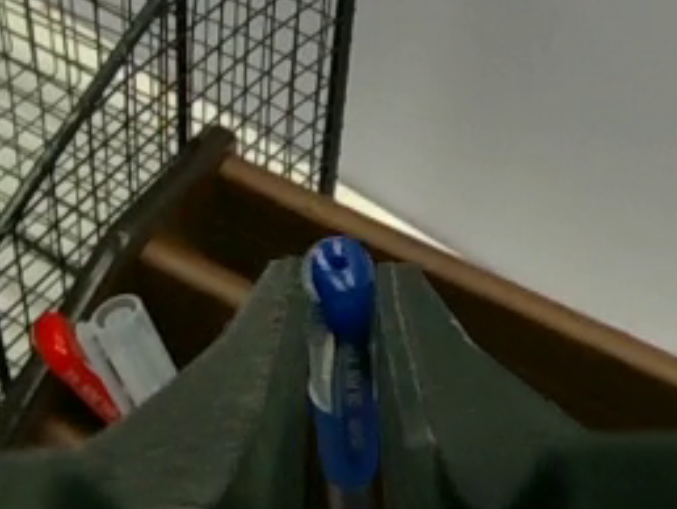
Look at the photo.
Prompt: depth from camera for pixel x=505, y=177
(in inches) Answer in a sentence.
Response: Along the camera's viewing axis, pixel x=505, y=177 is 15.7 in out.

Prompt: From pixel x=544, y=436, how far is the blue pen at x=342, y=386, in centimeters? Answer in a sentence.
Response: Going straight from pixel x=544, y=436 to the blue pen at x=342, y=386 covers 5.9 cm.

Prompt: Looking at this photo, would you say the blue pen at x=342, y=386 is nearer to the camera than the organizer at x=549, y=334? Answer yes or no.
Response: Yes.

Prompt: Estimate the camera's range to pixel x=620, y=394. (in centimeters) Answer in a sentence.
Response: Measured from the camera, pixel x=620, y=394 is 24.6 cm away.

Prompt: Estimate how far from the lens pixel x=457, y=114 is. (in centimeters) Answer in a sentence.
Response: Along the camera's viewing axis, pixel x=457, y=114 is 39.7 cm out.

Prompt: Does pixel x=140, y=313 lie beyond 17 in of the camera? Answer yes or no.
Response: No.

